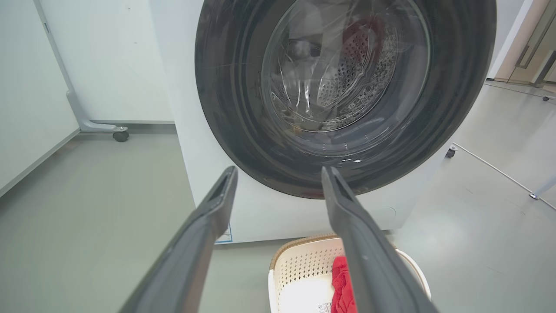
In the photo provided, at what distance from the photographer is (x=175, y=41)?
1.034 feet

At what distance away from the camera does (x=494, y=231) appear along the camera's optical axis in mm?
801

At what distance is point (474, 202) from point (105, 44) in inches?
65.50

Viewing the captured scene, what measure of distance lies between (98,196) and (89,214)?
7.6cm

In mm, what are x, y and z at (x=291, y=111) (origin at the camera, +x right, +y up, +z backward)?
(26, 113, -434)

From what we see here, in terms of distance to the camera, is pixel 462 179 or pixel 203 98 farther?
pixel 462 179

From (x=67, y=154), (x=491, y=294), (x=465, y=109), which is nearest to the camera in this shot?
(x=465, y=109)

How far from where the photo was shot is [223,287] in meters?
0.52

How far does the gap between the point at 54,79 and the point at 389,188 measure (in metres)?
1.23

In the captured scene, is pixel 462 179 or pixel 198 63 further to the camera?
pixel 462 179

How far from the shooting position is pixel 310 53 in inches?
14.75

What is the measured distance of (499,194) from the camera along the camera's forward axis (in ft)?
3.28

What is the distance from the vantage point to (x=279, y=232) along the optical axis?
24.26 inches

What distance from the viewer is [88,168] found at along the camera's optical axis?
0.77 m

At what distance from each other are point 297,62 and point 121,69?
0.82 metres

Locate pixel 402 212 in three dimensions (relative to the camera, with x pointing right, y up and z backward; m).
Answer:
(0.368, -0.137, -0.627)

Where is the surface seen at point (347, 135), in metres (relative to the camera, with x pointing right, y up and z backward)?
(0.152, 0.069, -0.468)

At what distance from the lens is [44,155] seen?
75.4 cm

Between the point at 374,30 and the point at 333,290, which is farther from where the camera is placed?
the point at 333,290

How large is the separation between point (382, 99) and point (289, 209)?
1.117 ft

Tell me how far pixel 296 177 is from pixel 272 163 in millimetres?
66

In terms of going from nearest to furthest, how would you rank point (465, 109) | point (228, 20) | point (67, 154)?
1. point (228, 20)
2. point (465, 109)
3. point (67, 154)

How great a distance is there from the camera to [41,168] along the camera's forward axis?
2.384 ft
